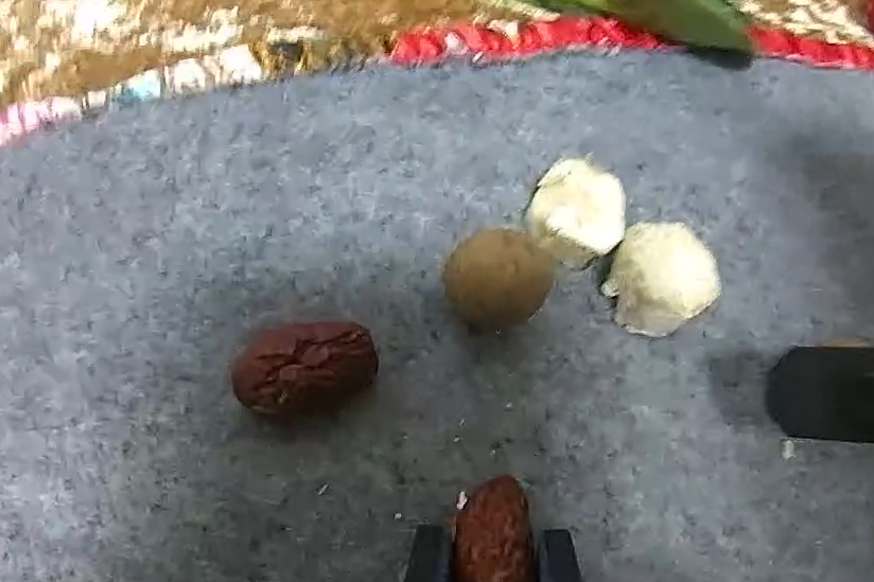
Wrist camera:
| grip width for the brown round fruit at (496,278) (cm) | 2 |
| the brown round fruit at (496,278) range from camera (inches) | 5 |
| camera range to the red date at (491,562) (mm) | 111 |
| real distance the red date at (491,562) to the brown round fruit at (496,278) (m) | 0.06 |
